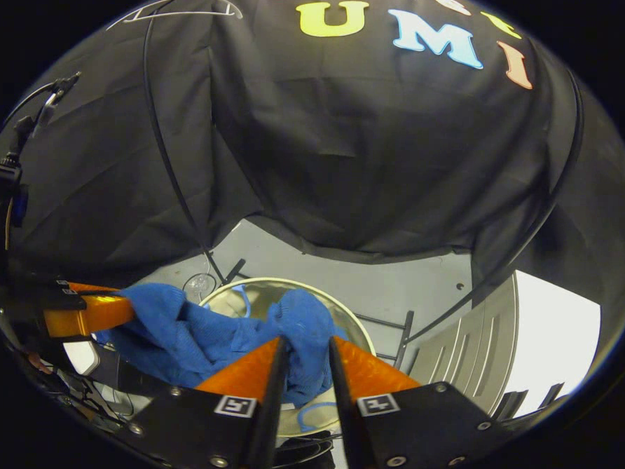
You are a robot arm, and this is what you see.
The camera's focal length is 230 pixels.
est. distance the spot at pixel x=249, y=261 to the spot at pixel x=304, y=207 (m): 0.482
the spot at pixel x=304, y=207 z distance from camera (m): 1.011
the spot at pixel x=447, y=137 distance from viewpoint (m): 0.645
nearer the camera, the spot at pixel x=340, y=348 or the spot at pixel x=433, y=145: spot at pixel x=340, y=348
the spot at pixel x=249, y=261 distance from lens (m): 1.206
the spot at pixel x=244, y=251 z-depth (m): 1.251
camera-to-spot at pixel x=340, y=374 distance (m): 0.098
